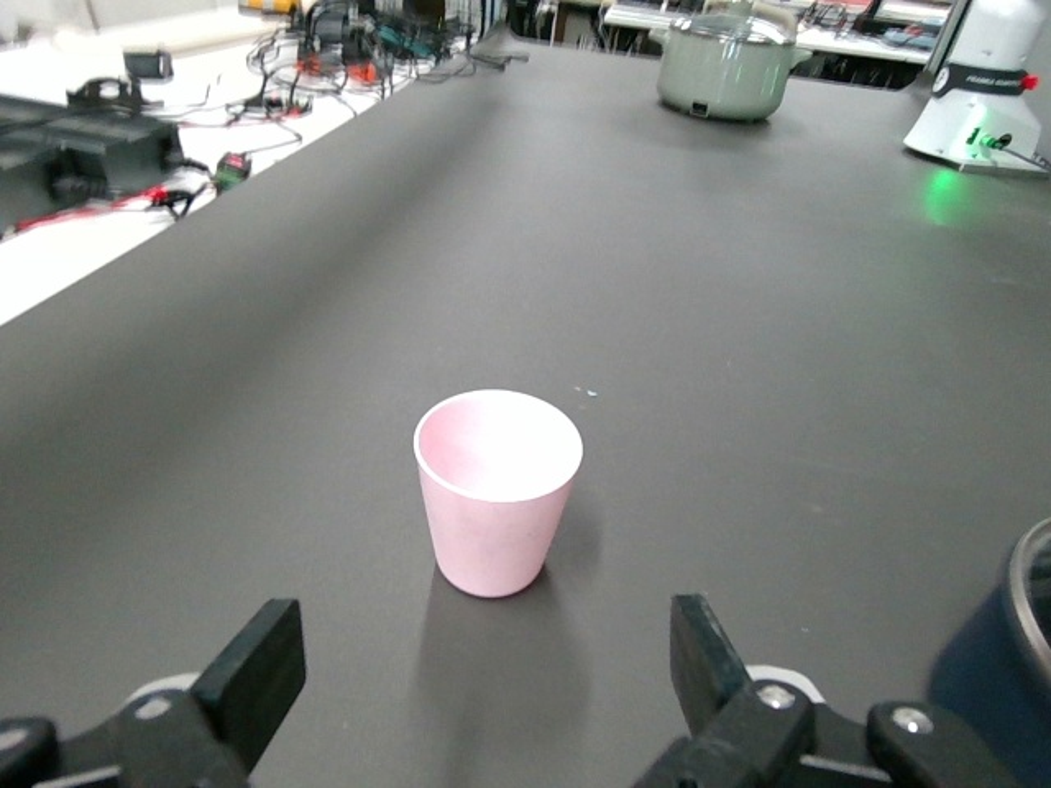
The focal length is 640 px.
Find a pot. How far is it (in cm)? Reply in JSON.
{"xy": [728, 64], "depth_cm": 112.5}
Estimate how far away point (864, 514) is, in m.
0.389
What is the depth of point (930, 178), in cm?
100.8
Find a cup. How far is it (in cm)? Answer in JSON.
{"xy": [498, 452], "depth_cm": 32.9}
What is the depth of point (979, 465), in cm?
43.6
